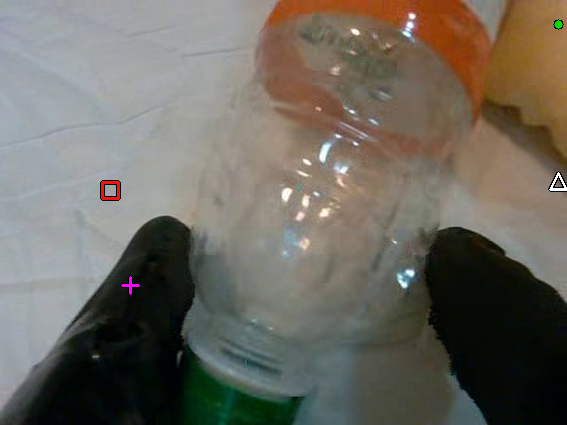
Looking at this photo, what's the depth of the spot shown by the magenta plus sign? 6.5cm.
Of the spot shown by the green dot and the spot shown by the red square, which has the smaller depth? The spot shown by the green dot.
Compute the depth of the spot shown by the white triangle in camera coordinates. 10.0cm.
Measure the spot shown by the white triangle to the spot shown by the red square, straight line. 13.8cm.
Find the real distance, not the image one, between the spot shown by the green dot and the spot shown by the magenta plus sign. 11.1cm.
